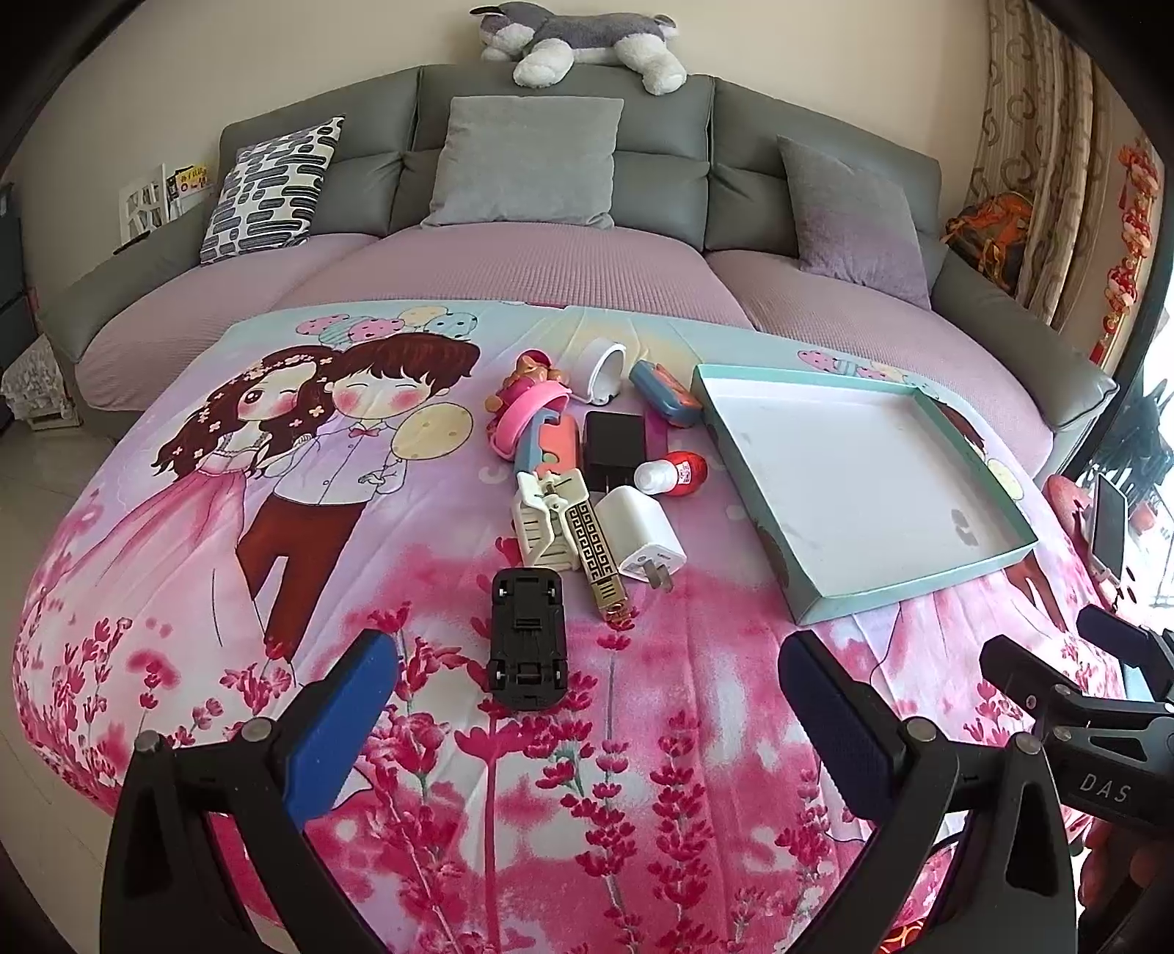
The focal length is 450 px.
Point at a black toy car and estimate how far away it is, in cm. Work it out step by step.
Position in the image: (529, 639)
Edges: (490, 641), (566, 637)
Size in the image = √((566 − 490)² + (641 − 637)²) = 76 px
Actual size ≈ 3.5 cm
Depth = focal length × actual size ÷ size in the image = 450 × 3.5 ÷ 76 = 20.7 cm
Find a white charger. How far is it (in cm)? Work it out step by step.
Position in the image: (646, 541)
Edges: (615, 489), (664, 587)
Size in the image = √((664 − 615)² + (587 − 489)²) = 110 px
Actual size ≈ 6.0 cm
Depth = focal length × actual size ÷ size in the image = 450 × 6.0 ÷ 110 = 24.5 cm
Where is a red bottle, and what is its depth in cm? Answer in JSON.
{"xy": [676, 472], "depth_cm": 26.6}
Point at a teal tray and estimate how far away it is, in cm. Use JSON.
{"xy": [918, 580], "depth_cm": 21.9}
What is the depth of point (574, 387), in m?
0.348
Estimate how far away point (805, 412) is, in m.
0.378
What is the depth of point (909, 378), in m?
0.484
